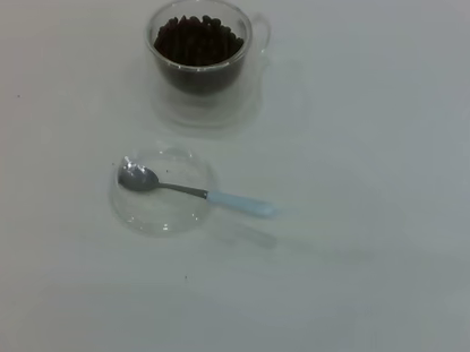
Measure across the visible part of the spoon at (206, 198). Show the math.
Physical size: about 12.6 cm
Opposite edges: (118, 171), (264, 217)
Size in the image = sqrt((264 - 118)^2 + (217 - 171)^2) = 153 px
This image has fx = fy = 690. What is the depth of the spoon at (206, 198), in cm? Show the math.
Depth = focal length * physical size / size in the image = 690 * 12.6 / 153 = 56.8 cm
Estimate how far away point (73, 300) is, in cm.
50.6
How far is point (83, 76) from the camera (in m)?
0.620
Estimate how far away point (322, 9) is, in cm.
68.0
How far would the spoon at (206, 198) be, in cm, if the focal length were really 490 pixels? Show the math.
Depth = focal length * physical size / size in the image = 490 * 12.6 / 153 = 40.4 cm
